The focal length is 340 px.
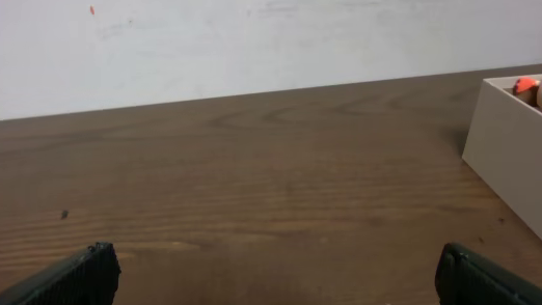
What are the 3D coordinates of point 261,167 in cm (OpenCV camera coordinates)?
(-1.2, 1.8, 42.2)

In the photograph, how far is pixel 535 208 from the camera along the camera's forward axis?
0.977 feet

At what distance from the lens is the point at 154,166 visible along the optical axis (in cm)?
44.1

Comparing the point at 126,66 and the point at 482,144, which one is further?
the point at 126,66

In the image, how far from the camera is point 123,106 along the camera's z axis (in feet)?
1.975

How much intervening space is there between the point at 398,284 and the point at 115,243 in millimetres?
262

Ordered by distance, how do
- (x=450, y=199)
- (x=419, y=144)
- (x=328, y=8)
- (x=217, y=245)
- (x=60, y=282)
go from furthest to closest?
1. (x=328, y=8)
2. (x=419, y=144)
3. (x=450, y=199)
4. (x=217, y=245)
5. (x=60, y=282)

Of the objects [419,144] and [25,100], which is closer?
[419,144]

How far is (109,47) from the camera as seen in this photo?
0.544 metres

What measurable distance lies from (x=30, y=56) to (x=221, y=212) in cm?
44.1

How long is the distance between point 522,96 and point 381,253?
9.10 inches

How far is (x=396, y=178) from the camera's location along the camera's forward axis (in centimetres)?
38.5

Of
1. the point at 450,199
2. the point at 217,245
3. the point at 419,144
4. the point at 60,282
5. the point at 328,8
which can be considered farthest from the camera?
the point at 328,8

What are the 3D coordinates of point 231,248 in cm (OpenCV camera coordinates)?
(-3.7, 9.0, 31.8)

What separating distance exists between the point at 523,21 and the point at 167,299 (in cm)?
71.5

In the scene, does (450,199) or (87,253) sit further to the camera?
(450,199)

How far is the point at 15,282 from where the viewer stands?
0.990ft

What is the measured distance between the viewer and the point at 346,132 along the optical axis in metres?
0.479

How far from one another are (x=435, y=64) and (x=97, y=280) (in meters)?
0.665

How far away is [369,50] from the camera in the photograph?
590 millimetres

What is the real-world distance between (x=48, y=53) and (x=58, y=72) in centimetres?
3.3

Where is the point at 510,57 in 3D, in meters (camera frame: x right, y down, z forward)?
(0.454, -0.180, 0.626)

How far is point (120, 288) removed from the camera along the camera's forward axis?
11.38 inches
